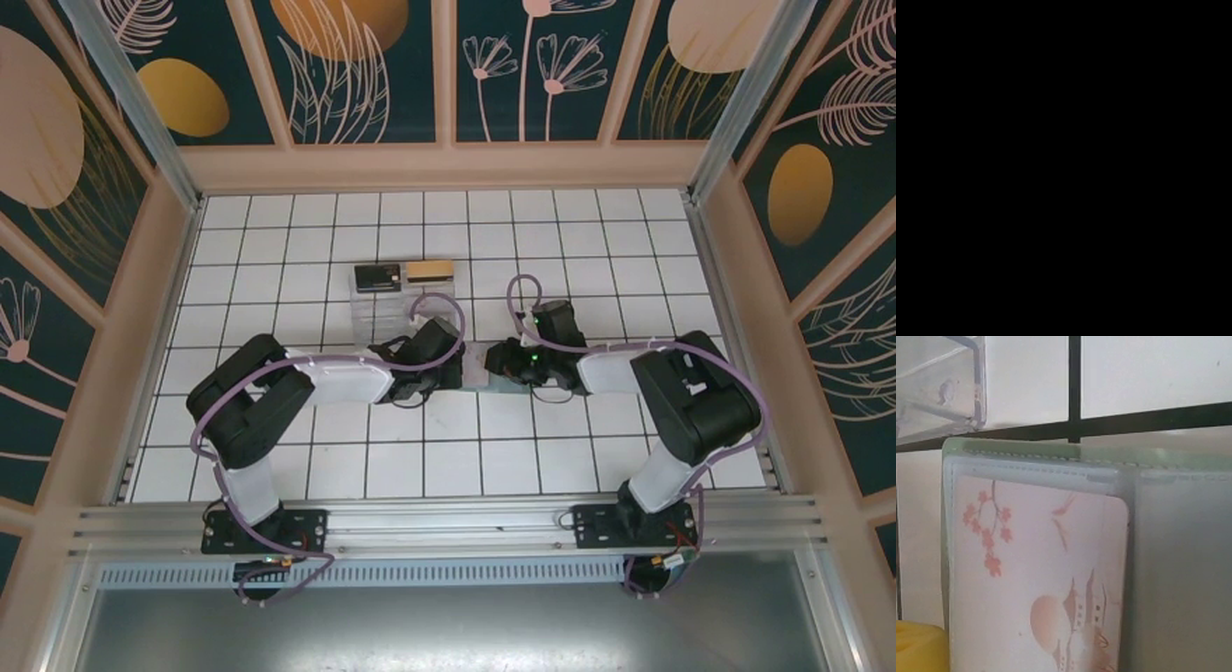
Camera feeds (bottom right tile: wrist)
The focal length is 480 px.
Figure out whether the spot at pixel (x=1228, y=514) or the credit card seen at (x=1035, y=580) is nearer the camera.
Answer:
The spot at pixel (x=1228, y=514) is closer to the camera.
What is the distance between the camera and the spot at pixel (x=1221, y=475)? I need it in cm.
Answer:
Estimated at 8.1 cm.
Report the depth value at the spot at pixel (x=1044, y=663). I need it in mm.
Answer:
I'd say 110 mm.
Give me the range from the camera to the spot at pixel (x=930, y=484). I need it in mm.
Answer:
163 mm or so.
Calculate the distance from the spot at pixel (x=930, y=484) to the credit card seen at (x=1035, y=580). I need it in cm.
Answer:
That's roughly 6.9 cm.
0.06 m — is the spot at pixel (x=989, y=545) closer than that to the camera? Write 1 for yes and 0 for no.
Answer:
0
